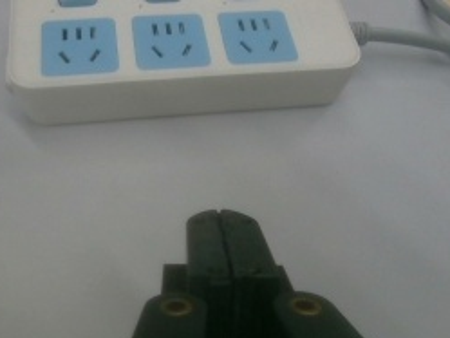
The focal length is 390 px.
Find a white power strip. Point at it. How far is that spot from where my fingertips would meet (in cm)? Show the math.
Where the fingertips would meet: pixel (214, 239), depth ~ 11.2 cm
White power strip: pixel (116, 58), depth ~ 17.8 cm
Ahead = object depth - fingertip depth = 17.8 - 11.2 = 6.6 cm
Right of the fingertips ~ -3.9 cm
Down from the fingertips ~ -7.8 cm
Distance = sqrt(ahead**2 + right**2 + down**2) = sqrt(6.6**2 + (-3.9)**2 + (-7.8)**2) = 10.9 cm
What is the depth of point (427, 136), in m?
0.211
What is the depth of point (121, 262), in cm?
17.2
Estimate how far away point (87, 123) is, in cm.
19.8
